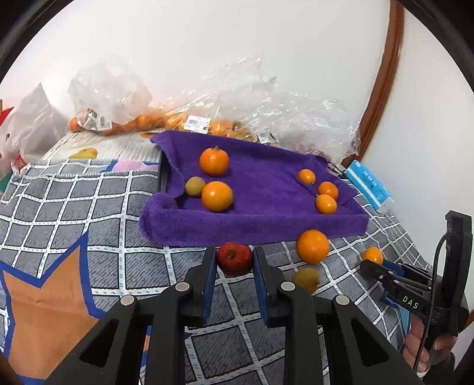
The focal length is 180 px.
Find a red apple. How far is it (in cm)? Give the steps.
Position in the image: (234, 258)
Opposite edges: (234, 243), (234, 277)
Span in the image = 277 - 243 = 34 px
Actual span ~ 2.2 cm
Depth = focal length * actual span / span in the image = 180 * 2.2 / 34 = 11.6 cm
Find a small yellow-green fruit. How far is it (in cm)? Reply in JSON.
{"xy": [307, 278], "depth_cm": 14.6}
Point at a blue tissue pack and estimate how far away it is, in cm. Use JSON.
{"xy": [370, 184], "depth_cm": 38.0}
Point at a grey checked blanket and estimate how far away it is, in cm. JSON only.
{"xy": [89, 207], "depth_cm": 15.3}
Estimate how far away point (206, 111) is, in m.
0.375
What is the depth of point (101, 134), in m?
0.282
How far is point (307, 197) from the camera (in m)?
0.300
